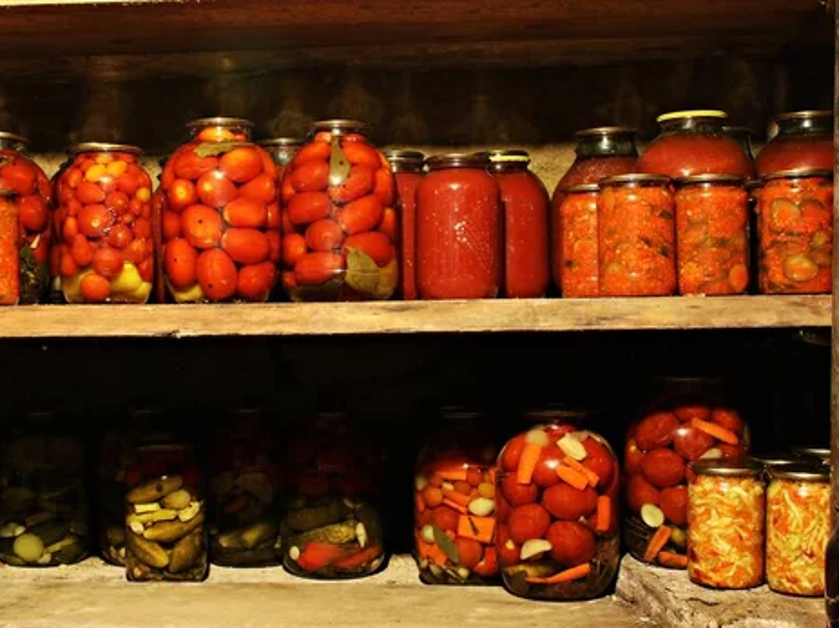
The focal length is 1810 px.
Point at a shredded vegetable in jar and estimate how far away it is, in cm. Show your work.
Position in the image: (725, 523)
Endpoints: (725, 462), (727, 587)
Size in pixels = √((727 − 725)² + (587 − 462)²) = 125 px
Real size ≈ 15.1 cm
Depth = focal length × real size / size in pixels = 1810 × 15.1 / 125 = 218.6 cm
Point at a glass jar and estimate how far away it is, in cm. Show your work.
Position in the image: (669, 460)
Endpoints: (640, 560), (703, 379)
Size in pixels = √((703 − 640)² + (560 − 379)²) = 192 px
Real size ≈ 24.6 cm
Depth = focal length × real size / size in pixels = 1810 × 24.6 / 192 = 231.9 cm
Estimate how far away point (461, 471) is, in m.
2.381
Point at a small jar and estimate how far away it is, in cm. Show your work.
Position in the image: (408, 212)
Endpoints: (406, 151), (410, 299)
Size in pixels = √((410 − 406)² + (299 − 151)²) = 148 px
Real size ≈ 19.8 cm
Depth = focal length × real size / size in pixels = 1810 × 19.8 / 148 = 242.1 cm
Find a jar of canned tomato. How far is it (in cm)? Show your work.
Position in the image: (339, 218)
Endpoints: (339, 120), (341, 299)
Size in pixels = √((341 − 339)² + (299 − 120)²) = 179 px
Real size ≈ 22.6 cm
Depth = focal length × real size / size in pixels = 1810 × 22.6 / 179 = 228.5 cm
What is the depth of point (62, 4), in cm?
222.5
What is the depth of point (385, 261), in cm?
229.0
